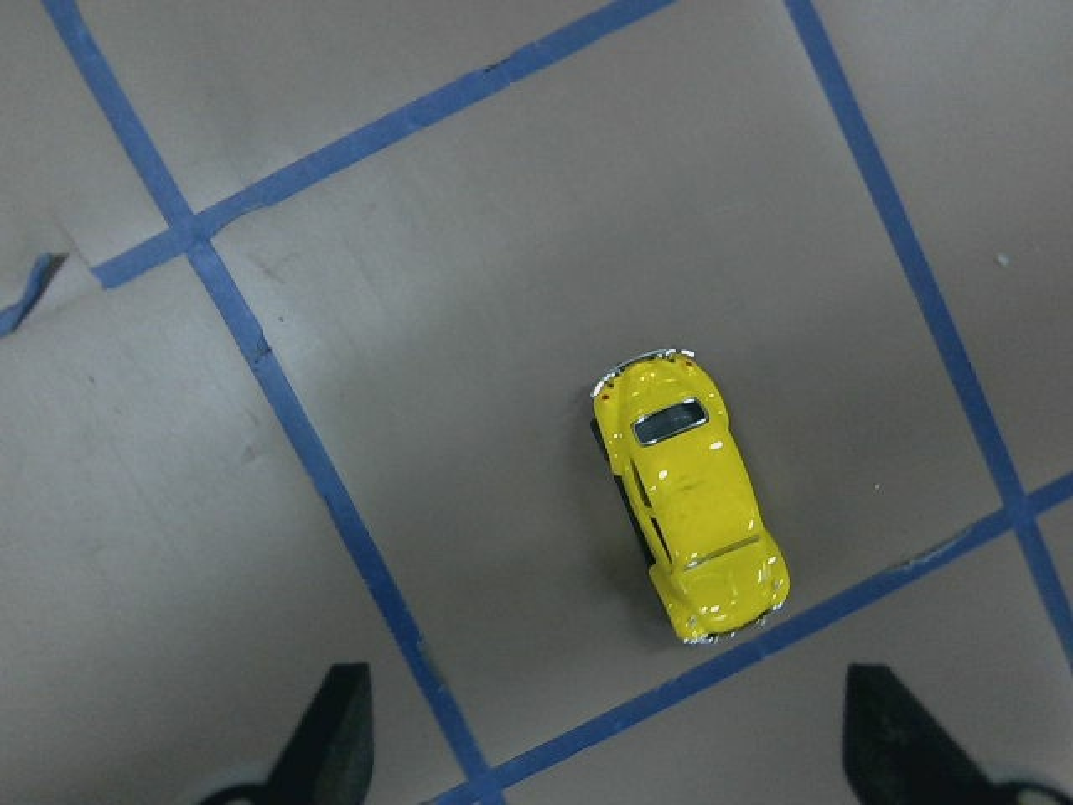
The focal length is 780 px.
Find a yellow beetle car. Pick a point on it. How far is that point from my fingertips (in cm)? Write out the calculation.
Where the fingertips would meet: pixel (601, 683), depth ≈ 16.0 cm
Yellow beetle car: pixel (661, 426), depth ≈ 26.5 cm
Ahead = object depth - fingertip depth = 26.5 - 16.0 = 10.5 cm
Right of the fingertips ≈ 2.8 cm
Down from the fingertips ≈ -5.0 cm
Total distance = sqrt(ahead^2 + right^2 + down^2) = sqrt(10.5^2 + 2.8^2 + (-5.0)^2) = 12.0 cm
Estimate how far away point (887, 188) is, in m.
0.291
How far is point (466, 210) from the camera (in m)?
0.282
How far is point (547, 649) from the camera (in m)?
0.301
